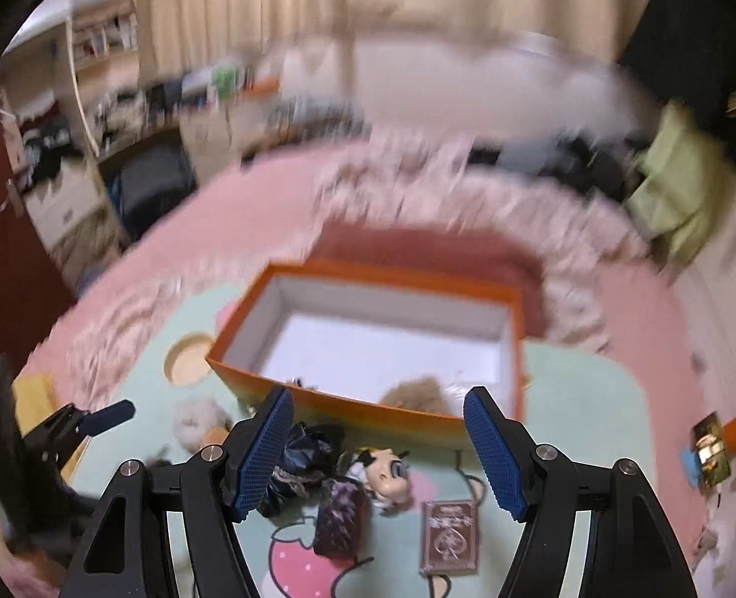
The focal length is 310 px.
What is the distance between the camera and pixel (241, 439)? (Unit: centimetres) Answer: 8.0 centimetres
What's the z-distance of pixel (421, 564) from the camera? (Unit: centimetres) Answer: 14.8 centimetres
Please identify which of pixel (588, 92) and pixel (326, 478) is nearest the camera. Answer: pixel (326, 478)
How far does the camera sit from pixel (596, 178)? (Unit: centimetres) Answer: 71.0 centimetres
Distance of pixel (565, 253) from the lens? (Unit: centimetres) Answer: 51.9 centimetres
